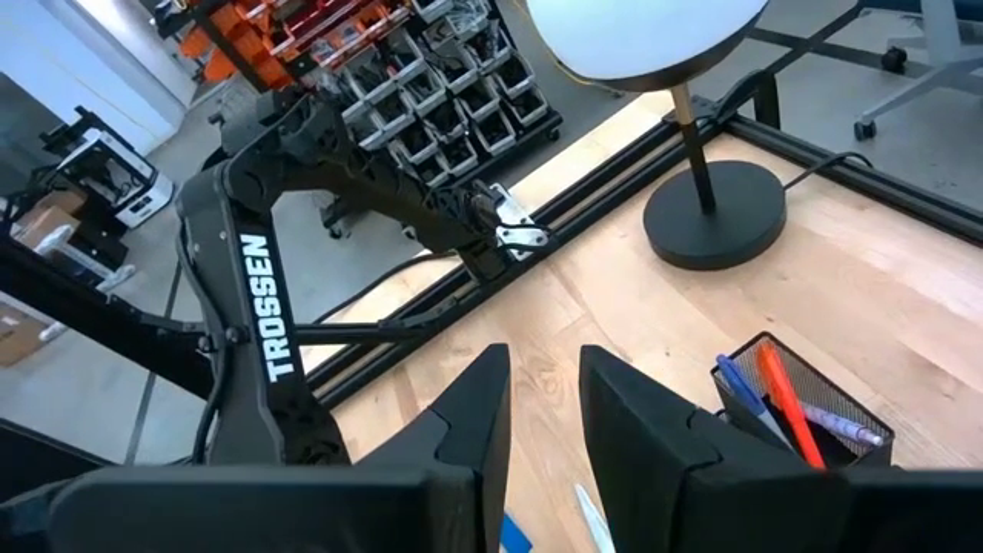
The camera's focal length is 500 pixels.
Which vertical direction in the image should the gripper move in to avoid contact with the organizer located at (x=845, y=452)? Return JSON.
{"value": "up"}

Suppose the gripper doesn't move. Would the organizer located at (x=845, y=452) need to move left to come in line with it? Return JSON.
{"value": true}

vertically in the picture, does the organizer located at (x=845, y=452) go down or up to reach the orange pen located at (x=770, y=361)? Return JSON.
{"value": "up"}

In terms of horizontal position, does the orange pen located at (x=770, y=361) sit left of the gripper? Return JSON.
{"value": false}

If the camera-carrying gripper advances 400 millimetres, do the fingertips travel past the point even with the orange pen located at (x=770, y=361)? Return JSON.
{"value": true}

